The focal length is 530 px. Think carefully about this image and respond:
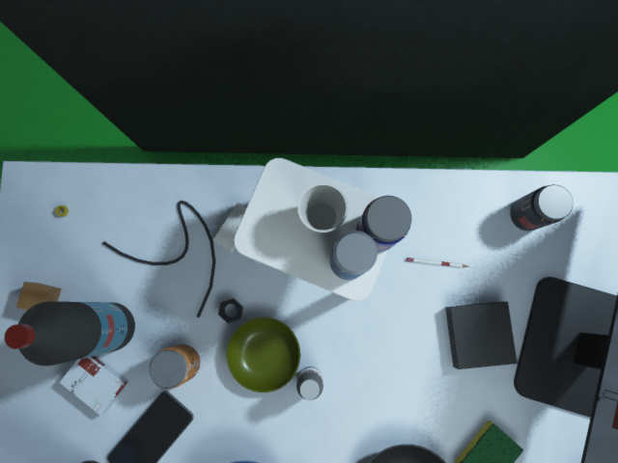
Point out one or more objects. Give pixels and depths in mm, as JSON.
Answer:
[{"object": "nut", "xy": [225, 305], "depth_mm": 951}, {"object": "box", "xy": [230, 228], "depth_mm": 966}, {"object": "jar", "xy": [385, 221], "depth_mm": 646}]

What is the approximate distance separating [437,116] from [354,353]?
784 mm

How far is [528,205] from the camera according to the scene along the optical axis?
0.90 metres

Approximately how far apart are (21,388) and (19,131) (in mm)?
1229

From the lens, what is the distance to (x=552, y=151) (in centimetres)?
185.4

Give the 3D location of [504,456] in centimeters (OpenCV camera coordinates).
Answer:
(32.9, 38.0, 90.1)

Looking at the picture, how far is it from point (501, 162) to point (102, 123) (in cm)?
139.9

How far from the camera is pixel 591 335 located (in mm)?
910

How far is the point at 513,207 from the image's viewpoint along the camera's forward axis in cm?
97.2

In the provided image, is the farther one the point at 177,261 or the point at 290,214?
the point at 177,261

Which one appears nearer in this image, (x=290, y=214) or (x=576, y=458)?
(x=290, y=214)

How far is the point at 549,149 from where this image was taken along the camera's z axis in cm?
185.5

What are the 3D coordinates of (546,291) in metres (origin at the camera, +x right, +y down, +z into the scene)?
(0.425, 0.108, 0.960)

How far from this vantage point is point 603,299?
0.96 m

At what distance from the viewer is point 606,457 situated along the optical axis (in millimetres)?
755

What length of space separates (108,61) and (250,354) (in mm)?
714

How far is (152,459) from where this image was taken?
0.93m

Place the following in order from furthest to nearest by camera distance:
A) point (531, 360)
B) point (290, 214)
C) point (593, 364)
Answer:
point (531, 360) > point (593, 364) > point (290, 214)
